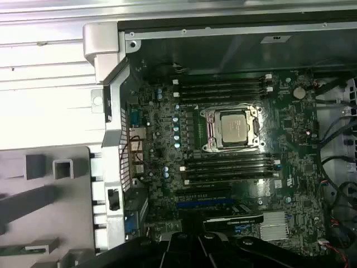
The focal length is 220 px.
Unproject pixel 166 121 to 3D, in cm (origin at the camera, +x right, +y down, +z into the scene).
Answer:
(-1.9, -2.5, 35.7)

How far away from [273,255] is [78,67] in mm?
392

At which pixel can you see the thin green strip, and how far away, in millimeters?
[16, 251], 342 millimeters

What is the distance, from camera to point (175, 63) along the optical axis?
1.020ft

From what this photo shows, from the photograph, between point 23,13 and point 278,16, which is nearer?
point 278,16

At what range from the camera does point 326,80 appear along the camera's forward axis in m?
0.374

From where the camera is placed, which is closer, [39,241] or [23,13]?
[39,241]

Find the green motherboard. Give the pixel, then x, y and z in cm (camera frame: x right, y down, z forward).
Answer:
(162, 128), at (-2.6, -1.3, 35.7)

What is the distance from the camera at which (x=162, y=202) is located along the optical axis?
353 mm

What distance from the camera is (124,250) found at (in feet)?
0.327

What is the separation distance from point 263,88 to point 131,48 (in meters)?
0.233

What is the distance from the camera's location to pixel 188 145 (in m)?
0.352

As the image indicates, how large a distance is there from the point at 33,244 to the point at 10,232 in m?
0.051

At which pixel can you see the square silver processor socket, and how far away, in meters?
(233, 127), 0.352 meters

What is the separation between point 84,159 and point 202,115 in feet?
0.683

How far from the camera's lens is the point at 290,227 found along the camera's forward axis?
35.6 cm

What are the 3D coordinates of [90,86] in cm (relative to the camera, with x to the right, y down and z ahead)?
(-15.0, -8.5, 37.6)

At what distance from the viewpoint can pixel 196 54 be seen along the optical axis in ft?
0.924

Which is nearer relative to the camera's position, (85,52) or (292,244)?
(85,52)

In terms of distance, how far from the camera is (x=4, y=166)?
14.21 inches
